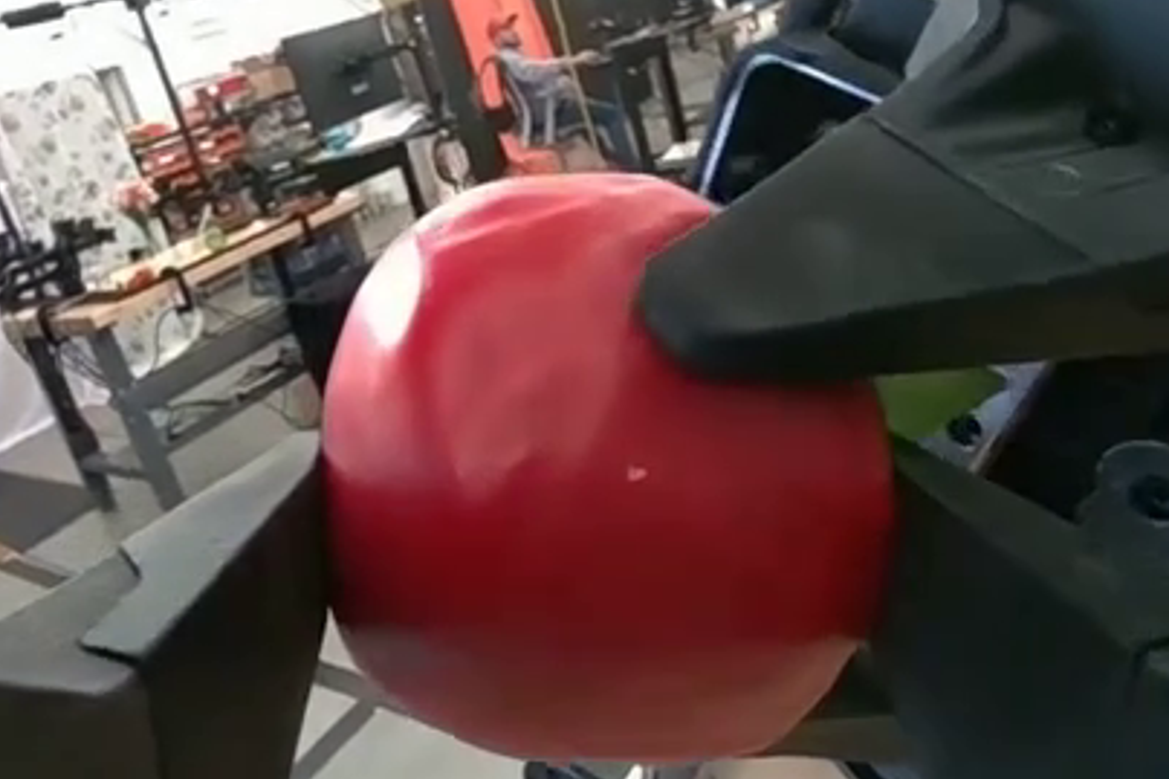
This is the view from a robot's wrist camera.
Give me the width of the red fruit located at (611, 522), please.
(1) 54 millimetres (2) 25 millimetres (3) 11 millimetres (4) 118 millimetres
1
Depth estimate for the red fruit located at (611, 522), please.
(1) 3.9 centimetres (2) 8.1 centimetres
2
